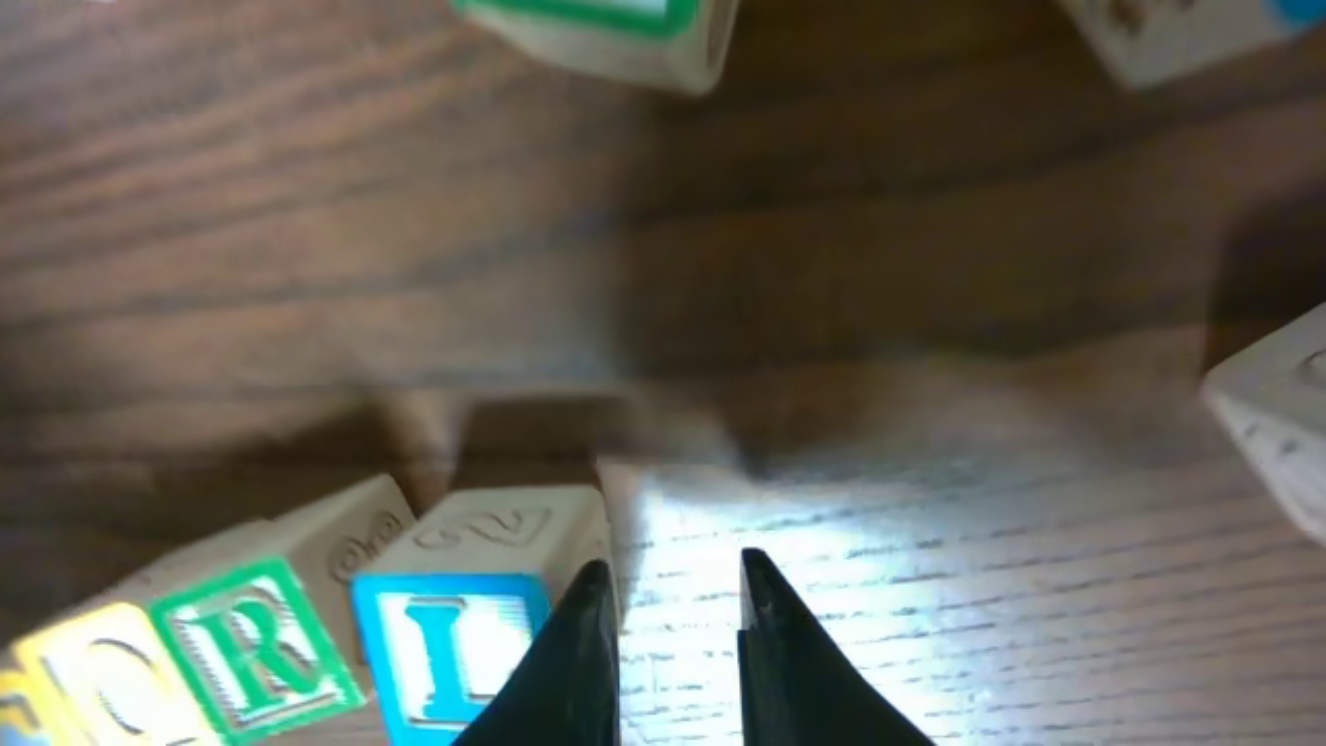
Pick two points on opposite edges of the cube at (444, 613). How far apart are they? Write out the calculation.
Physical size ≈ 4.0 cm
Endpoints: (379, 691), (551, 487)
Apparent size = √((551 - 379)² + (691 - 487)²) = 267 px
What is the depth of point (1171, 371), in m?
0.097
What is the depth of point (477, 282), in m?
0.114
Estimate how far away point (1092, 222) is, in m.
0.095
